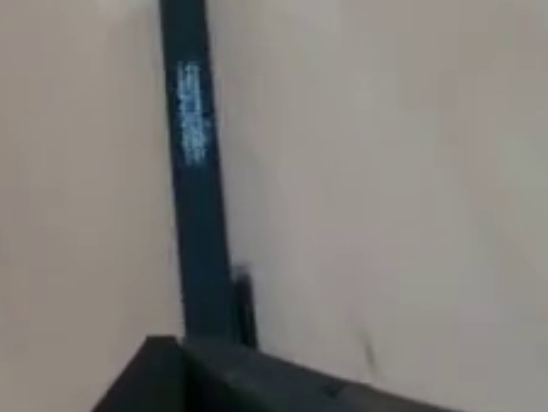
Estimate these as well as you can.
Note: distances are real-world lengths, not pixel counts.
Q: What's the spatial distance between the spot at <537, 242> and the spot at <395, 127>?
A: 3.4 centimeters.
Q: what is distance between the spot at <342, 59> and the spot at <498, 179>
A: 3.9 centimeters.
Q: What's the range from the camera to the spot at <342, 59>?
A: 17.2 centimeters.
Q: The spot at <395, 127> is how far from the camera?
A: 16.9 centimeters.
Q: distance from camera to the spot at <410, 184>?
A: 16.6 centimeters.
